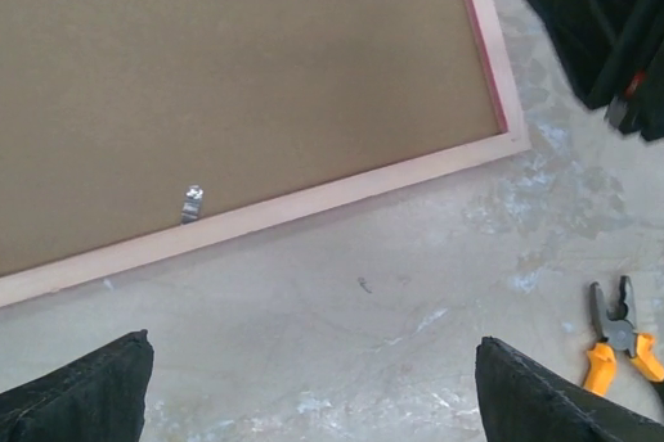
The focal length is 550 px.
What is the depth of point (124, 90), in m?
0.29
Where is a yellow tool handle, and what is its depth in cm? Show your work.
Location: (644, 360)
Endpoints: (637, 334), (655, 382)
Apparent size = √((655 − 637)² + (382 − 334)²) = 51 px
Actual size ≈ 3.7 cm
Depth = focal length × actual size ÷ apparent size = 550 × 3.7 ÷ 51 = 39.9 cm
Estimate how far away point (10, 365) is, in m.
0.29
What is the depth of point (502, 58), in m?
0.34
